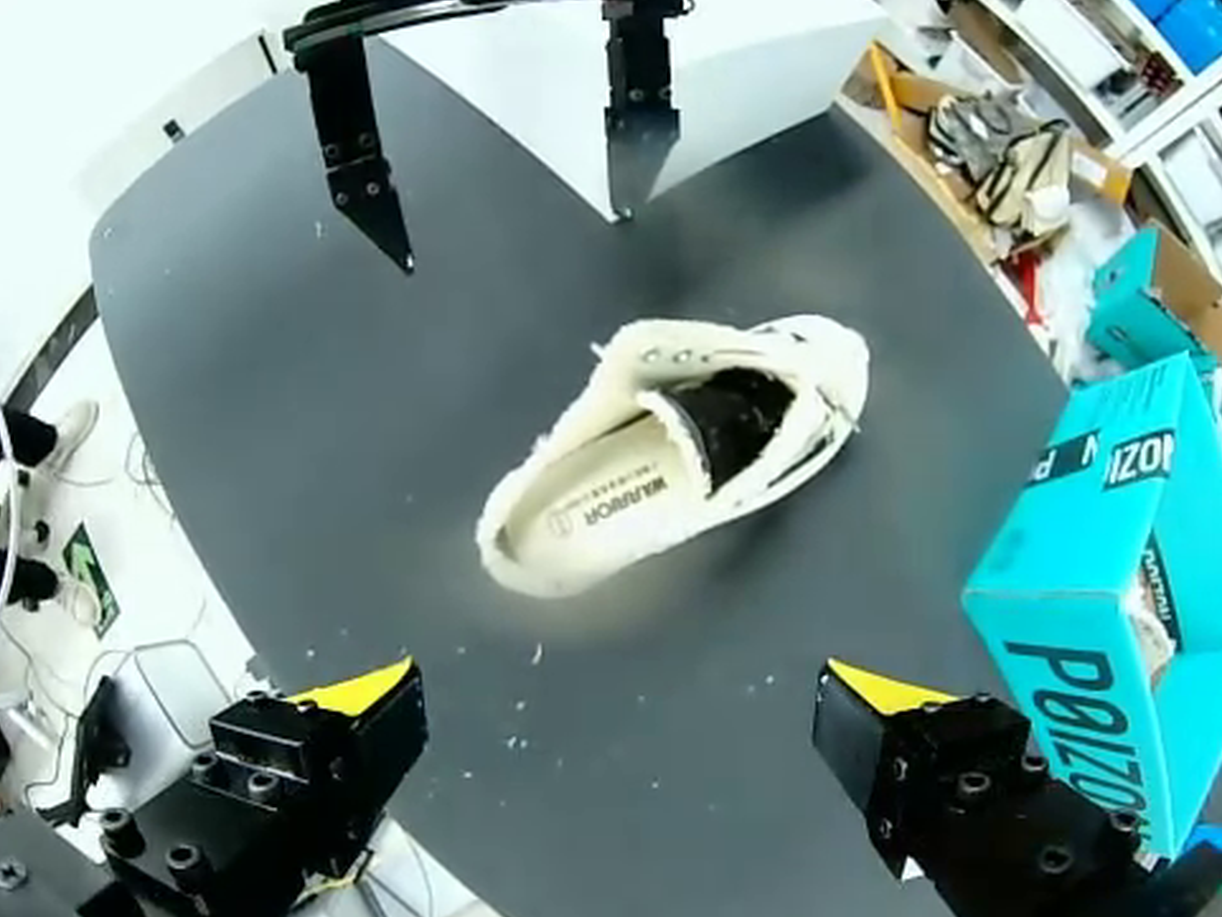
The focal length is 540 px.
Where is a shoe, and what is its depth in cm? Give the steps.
Pixel: (699, 422)
Opposite edges: (620, 334), (709, 528)
Span in pixels = √((709 - 620)² + (528 - 334)²) = 213 px
Real span ≈ 9.7 cm
Distance from the camera = focal length × real span / span in pixels = 540 × 9.7 / 213 = 24.6 cm
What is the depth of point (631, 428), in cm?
30.1
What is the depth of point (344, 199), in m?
0.14
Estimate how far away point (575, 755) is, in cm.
29.8
